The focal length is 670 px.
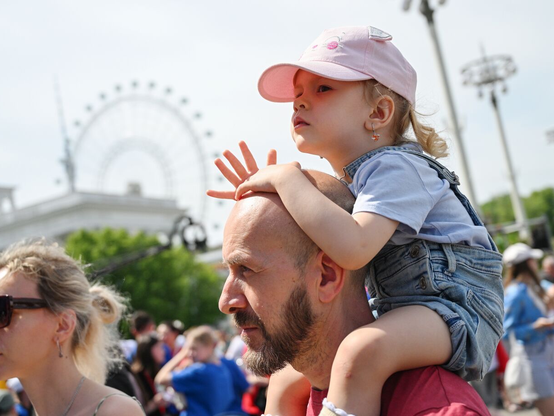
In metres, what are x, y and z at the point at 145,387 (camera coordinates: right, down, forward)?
(-1.61, 2.20, 8.25)

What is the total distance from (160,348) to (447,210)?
7.18 metres

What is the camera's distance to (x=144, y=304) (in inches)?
1994

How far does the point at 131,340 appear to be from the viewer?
10.0 metres

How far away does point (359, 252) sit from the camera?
1.80 m

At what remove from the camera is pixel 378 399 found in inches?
71.3

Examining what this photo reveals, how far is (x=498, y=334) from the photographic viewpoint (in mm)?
2073

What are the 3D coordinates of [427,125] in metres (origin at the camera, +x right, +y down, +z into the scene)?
(0.54, -0.30, 2.43)

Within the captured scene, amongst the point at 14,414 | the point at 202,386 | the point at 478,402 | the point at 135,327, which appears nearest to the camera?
the point at 478,402

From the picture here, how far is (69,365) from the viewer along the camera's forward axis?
10.7 feet

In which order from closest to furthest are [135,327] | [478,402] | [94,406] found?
[478,402] → [94,406] → [135,327]

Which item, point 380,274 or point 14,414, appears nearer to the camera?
point 380,274

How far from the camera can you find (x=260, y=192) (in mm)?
2020

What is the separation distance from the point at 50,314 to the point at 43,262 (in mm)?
286

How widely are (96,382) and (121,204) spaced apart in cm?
7510

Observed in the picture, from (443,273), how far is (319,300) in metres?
0.37

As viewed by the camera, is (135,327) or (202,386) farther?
(135,327)

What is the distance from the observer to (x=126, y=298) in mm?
4819

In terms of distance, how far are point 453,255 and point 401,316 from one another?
0.88 ft

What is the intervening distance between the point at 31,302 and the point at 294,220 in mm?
1862

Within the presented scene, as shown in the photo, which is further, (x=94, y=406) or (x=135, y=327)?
(x=135, y=327)

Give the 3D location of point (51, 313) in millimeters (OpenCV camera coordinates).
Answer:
(-1113, 520, 3317)

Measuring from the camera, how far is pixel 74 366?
332 cm
